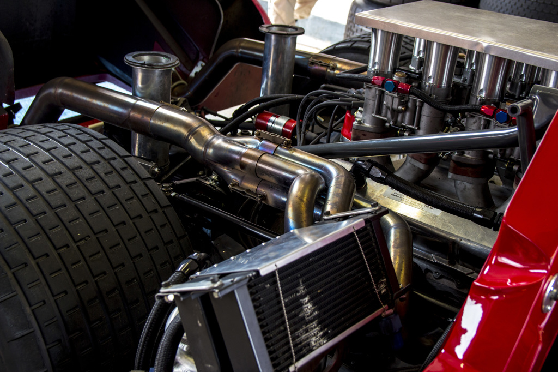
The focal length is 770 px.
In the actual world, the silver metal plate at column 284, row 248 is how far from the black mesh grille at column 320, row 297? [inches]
4.1 in.

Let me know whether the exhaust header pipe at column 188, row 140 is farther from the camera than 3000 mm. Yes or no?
No.

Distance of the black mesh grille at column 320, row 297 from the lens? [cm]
131.0 cm.

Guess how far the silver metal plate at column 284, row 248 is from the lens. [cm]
129.7 cm.

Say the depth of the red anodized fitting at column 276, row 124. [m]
2.110 m.

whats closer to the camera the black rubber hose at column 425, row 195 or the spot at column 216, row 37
The black rubber hose at column 425, row 195.

